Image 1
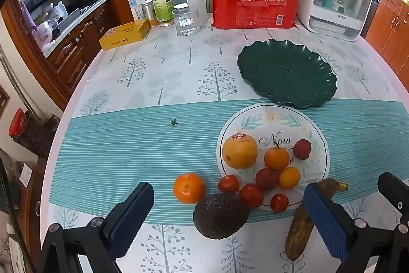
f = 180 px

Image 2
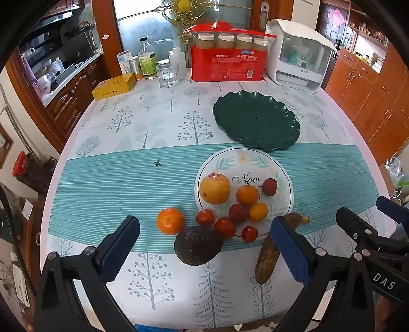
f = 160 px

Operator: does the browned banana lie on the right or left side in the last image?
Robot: Right
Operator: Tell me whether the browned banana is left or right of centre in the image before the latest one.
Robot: Right
